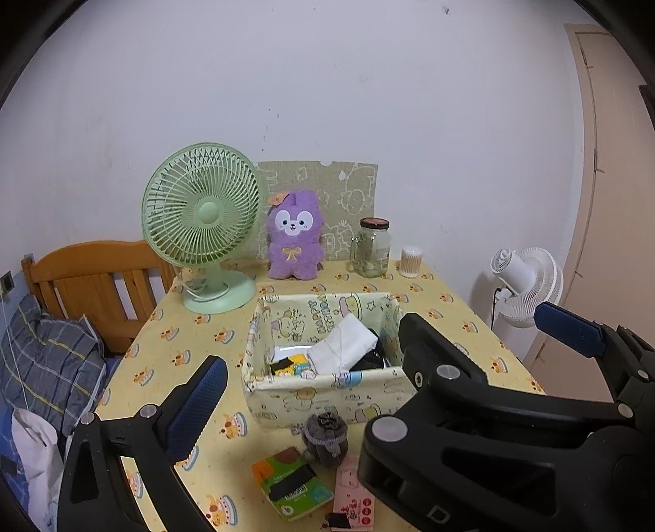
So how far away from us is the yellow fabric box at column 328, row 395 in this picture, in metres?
0.24
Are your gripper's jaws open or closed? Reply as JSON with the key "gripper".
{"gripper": "open"}
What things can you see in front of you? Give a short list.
two fans, purple plush toy, glass jar, fabric box, small packets, wooden chair or headboard, door
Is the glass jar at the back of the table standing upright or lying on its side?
standing upright
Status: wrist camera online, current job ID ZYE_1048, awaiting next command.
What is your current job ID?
ZYE_1048
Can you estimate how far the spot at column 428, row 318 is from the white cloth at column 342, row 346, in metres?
0.24
